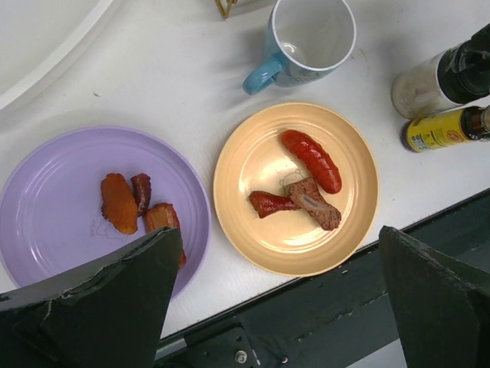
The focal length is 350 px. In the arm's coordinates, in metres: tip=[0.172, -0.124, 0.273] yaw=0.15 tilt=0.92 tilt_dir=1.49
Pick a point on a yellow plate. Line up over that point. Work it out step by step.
Yellow plate: pixel (283, 242)
Going straight down, the gripper lands at: (221, 210)
Gap right in the picture: about 0.073 m
Gap up in the picture: about -0.038 m
Picture right, in the arm's axes = (cos(yaw), sin(yaw)) = (cos(0.15), sin(0.15)) = (0.989, 0.149)
Picture up, in the arm's axes = (-sin(yaw), cos(yaw)) = (-0.149, 0.989)
Move = gap right * picture right + gap up * picture up = 0.073 * (0.989, 0.149) + (-0.038) * (-0.149, 0.989) = (0.078, -0.027) m
Target = tip + move = (0.172, -0.124) + (0.078, -0.027) = (0.250, -0.151) m
Length of the move = sqrt(0.078^2 + (-0.027)^2) = 0.083 m
Lined up before the move (within 0.02 m)? 0.083 >= 0.02, so no
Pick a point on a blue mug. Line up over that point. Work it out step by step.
Blue mug: pixel (310, 33)
Going straight down, the gripper lands at: (221, 210)
Gap right in the picture: about 0.094 m
Gap up in the picture: about 0.193 m
Picture right, in the arm's axes = (cos(yaw), sin(yaw)) = (cos(0.15), sin(0.15)) = (0.989, 0.149)
Picture up, in the arm's axes = (-sin(yaw), cos(yaw)) = (-0.149, 0.989)
Move = gap right * picture right + gap up * picture up = 0.094 * (0.989, 0.149) + 0.193 * (-0.149, 0.989) = (0.064, 0.205) m
Target = tip + move = (0.172, -0.124) + (0.064, 0.205) = (0.236, 0.081) m
Length of the move = sqrt(0.064^2 + 0.205^2) = 0.215 m
Lined up before the move (within 0.02 m)? 0.215 >= 0.02, so no
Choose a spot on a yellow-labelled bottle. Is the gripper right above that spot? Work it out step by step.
Yellow-labelled bottle: pixel (472, 124)
Going straight down, the gripper lands at: (221, 210)
Gap right in the picture: about 0.244 m
Gap up in the picture: about 0.090 m
Picture right, in the arm's axes = (cos(yaw), sin(yaw)) = (cos(0.15), sin(0.15)) = (0.989, 0.149)
Picture up, in the arm's axes = (-sin(yaw), cos(yaw)) = (-0.149, 0.989)
Move = gap right * picture right + gap up * picture up = 0.244 * (0.989, 0.149) + 0.090 * (-0.149, 0.989) = (0.228, 0.125) m
Target = tip + move = (0.172, -0.124) + (0.228, 0.125) = (0.400, 0.001) m
Length of the move = sqrt(0.228^2 + 0.125^2) = 0.260 m
Lined up (within 0.02 m)? 0.260 >= 0.02, so no
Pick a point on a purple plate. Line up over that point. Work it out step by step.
Purple plate: pixel (55, 234)
Going straight down, the gripper lands at: (221, 210)
Gap right in the picture: about -0.165 m
Gap up in the picture: about -0.023 m
Picture right, in the arm's axes = (cos(yaw), sin(yaw)) = (cos(0.15), sin(0.15)) = (0.989, 0.149)
Picture up, in the arm's axes = (-sin(yaw), cos(yaw)) = (-0.149, 0.989)
Move = gap right * picture right + gap up * picture up = -0.165 * (0.989, 0.149) + (-0.023) * (-0.149, 0.989) = (-0.160, -0.047) m
Target = tip + move = (0.172, -0.124) + (-0.160, -0.047) = (0.012, -0.171) m
Length of the move = sqrt((-0.160)^2 + (-0.047)^2) = 0.167 m
Lined up before the move (within 0.02 m)? 0.167 >= 0.02, so no
